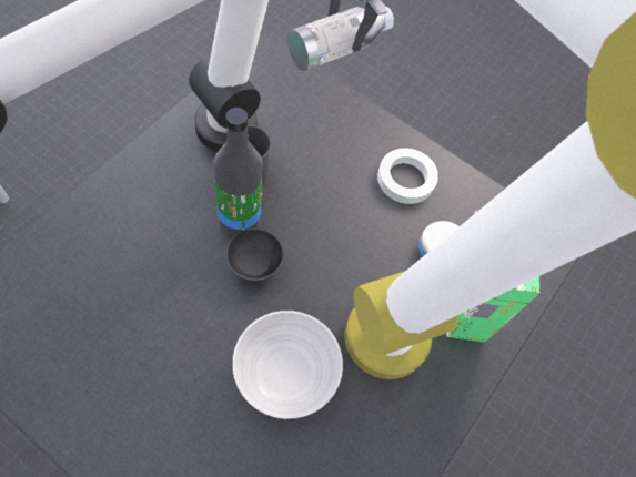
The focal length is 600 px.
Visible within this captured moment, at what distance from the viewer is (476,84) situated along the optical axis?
228.5 centimetres

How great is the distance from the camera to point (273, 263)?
1063 millimetres

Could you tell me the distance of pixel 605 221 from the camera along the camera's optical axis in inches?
16.57

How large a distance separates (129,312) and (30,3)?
177.1cm

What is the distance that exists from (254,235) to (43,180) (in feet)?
3.750

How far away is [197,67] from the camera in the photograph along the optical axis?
107.5 centimetres

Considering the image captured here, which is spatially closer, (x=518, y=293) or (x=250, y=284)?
(x=518, y=293)

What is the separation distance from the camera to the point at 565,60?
2393 mm

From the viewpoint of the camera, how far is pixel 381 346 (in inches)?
34.35

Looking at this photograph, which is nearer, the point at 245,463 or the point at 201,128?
the point at 245,463

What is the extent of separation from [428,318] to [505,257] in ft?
0.810

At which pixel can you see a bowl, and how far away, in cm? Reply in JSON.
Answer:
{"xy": [254, 254], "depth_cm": 107.4}

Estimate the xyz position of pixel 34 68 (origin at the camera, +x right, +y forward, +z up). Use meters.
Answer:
(-0.366, 0.776, 0.221)

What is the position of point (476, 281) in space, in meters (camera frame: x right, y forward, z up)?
(0.158, 0.602, -0.042)

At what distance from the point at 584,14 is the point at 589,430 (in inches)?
63.73

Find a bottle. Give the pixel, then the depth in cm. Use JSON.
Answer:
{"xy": [238, 178], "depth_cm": 91.9}

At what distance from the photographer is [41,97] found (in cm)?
205.5

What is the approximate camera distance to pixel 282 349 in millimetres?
997
